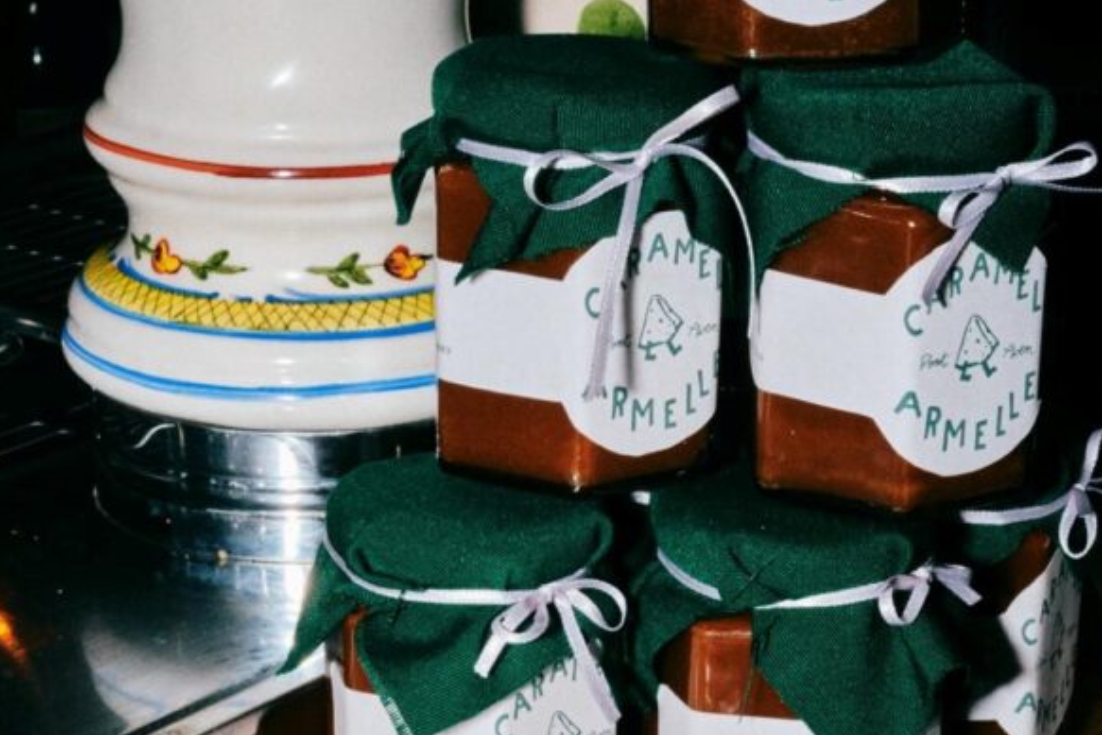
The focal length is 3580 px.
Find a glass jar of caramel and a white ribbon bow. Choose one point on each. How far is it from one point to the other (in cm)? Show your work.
Glass jar of caramel: at (898, 273), depth ≈ 78.2 cm
White ribbon bow: at (957, 189), depth ≈ 77.2 cm
Offset across the image ≈ 2.0 cm
Depth offset = 78.2 - 77.2 = 1.0 cm
Total distance = sqrt(offset across the image^2 + depth offset^2) = sqrt(2.0^2 + 1.0^2) = 2.2 cm
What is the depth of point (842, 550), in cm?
80.0
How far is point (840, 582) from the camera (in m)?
0.801
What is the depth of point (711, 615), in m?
0.812
